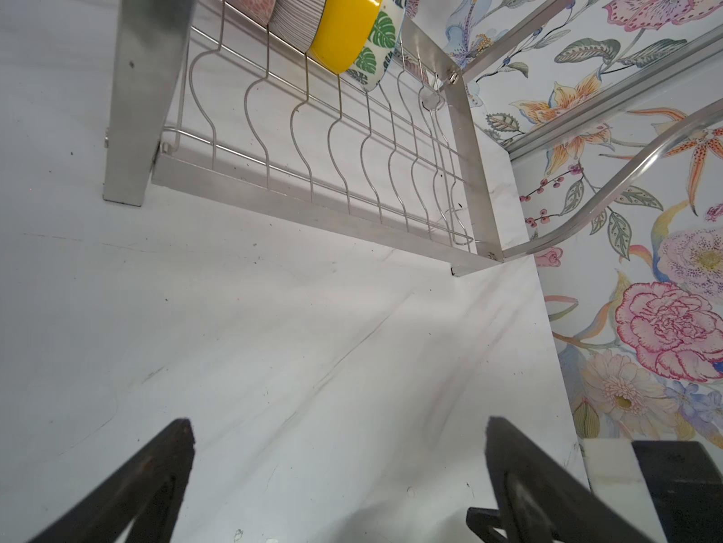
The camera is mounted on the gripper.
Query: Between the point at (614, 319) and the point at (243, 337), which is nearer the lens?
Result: For the point at (243, 337) versus the point at (614, 319), closer to the camera is the point at (243, 337).
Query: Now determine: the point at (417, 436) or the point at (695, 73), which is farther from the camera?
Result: Of the two, the point at (417, 436) and the point at (695, 73), the farther is the point at (695, 73).
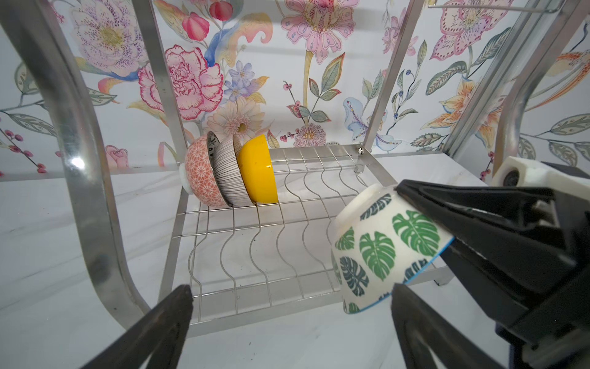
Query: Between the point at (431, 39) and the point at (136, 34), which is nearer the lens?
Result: For the point at (136, 34) versus the point at (431, 39), closer to the camera is the point at (136, 34).
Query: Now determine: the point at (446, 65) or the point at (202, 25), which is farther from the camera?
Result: Of the two, the point at (446, 65) and the point at (202, 25), the farther is the point at (446, 65).
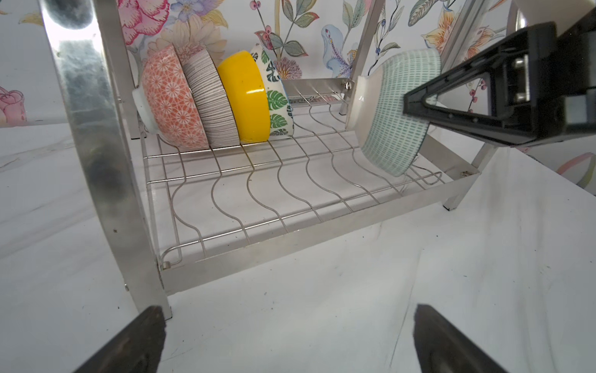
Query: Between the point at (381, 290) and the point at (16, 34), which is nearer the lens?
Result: For the point at (16, 34) versus the point at (381, 290), closer to the camera is the point at (381, 290).
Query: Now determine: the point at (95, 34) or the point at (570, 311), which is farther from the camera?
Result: Of the two, the point at (95, 34) and the point at (570, 311), the farther is the point at (570, 311).
